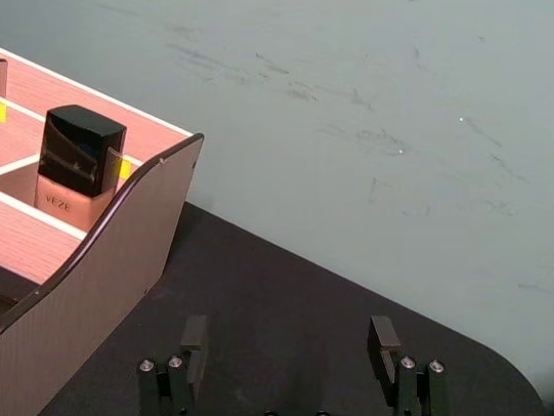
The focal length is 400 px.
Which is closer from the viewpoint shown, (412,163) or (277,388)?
(277,388)

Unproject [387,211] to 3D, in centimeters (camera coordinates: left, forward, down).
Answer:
(-12.0, 44.0, 0.4)

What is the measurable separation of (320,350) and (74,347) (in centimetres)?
19.9

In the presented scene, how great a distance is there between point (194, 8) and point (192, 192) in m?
0.206

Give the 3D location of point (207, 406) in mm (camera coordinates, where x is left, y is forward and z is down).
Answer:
(46, 269, 132)

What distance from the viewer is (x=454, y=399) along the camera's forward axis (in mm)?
363

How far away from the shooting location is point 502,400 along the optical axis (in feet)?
1.244

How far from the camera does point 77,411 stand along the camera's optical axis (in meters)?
0.235

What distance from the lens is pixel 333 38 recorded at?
1.270 feet

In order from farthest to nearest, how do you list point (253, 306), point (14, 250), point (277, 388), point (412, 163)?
point (412, 163) > point (253, 306) > point (277, 388) > point (14, 250)

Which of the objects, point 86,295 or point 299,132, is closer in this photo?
point 86,295

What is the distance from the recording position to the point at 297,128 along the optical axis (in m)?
0.430

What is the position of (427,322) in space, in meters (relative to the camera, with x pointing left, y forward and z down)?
(-0.164, 0.444, 0.125)

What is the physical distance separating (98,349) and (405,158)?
32.4cm

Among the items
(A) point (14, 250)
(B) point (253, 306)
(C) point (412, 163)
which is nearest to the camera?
(A) point (14, 250)

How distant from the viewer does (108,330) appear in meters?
0.279

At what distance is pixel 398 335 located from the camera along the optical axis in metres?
0.412

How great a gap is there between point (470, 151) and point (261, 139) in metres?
0.213

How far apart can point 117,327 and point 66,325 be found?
9.0 cm

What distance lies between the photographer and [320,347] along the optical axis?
354mm

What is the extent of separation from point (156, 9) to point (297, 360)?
376 millimetres

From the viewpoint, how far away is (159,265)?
1.085 ft

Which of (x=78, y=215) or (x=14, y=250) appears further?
(x=78, y=215)
